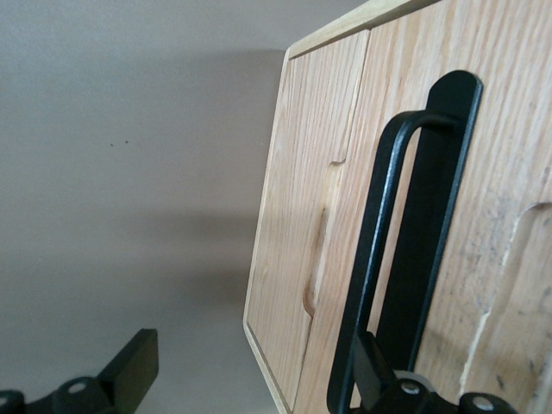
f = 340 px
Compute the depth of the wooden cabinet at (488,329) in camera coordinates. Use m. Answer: 0.135 m
